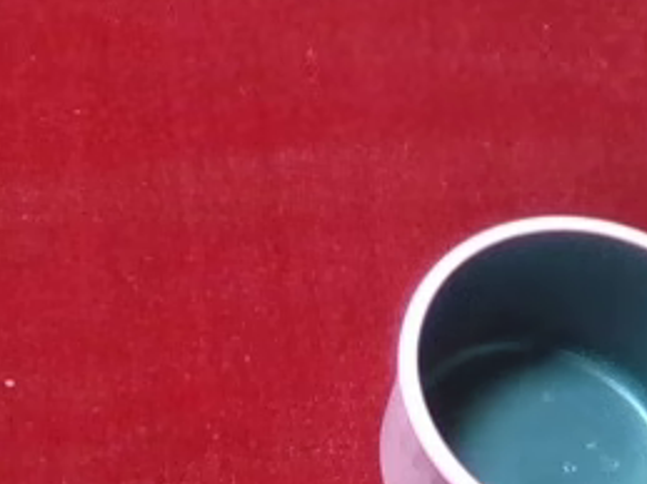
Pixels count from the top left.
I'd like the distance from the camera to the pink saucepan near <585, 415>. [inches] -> about 16.2 in
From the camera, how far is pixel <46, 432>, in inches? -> about 15.4 in
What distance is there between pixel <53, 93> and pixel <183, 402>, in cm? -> about 11.1 cm
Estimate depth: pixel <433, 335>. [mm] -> about 387 mm
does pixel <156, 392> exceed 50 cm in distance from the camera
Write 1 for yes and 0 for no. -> 0
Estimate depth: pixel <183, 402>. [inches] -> about 15.8 in
